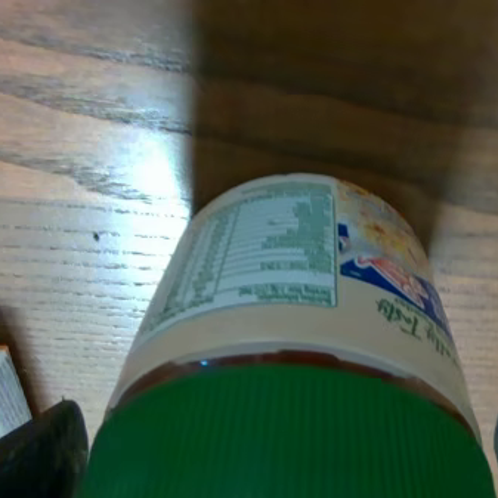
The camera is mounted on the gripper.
| fingertips → the green lid | 1.6in. |
